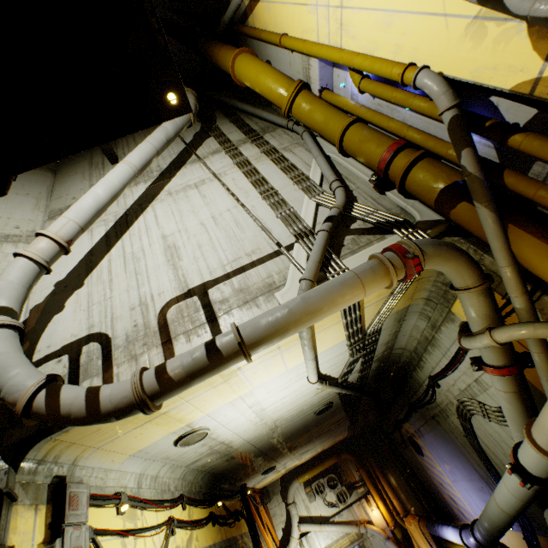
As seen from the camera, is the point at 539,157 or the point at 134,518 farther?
the point at 134,518

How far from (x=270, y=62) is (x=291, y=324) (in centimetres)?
926

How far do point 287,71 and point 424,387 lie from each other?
11.0 m

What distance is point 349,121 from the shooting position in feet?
21.6

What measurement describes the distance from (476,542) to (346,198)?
9.84 m

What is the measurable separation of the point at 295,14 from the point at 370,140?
151 inches

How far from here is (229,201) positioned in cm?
710

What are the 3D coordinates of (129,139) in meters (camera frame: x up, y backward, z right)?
(5.44, -11.05, -5.82)

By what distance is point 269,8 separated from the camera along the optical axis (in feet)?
25.3

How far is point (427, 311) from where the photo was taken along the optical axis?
278 inches

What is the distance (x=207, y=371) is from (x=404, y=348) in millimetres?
7381

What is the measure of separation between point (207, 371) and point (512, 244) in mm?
4823

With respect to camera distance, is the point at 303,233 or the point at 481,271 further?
the point at 303,233

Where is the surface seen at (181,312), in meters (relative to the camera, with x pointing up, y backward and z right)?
(-0.71, -5.10, -1.71)

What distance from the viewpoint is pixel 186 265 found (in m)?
5.88

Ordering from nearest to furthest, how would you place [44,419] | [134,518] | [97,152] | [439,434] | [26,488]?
[44,419] → [26,488] → [134,518] → [439,434] → [97,152]

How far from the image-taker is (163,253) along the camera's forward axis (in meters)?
6.26

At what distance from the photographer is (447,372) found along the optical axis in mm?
7391

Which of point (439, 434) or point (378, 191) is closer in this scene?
point (378, 191)

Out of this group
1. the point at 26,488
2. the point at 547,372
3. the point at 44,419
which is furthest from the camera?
the point at 547,372

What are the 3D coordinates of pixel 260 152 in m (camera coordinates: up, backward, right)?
(3.69, -8.34, -0.40)

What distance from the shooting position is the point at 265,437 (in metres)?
9.75

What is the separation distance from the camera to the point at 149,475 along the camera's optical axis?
22.1ft
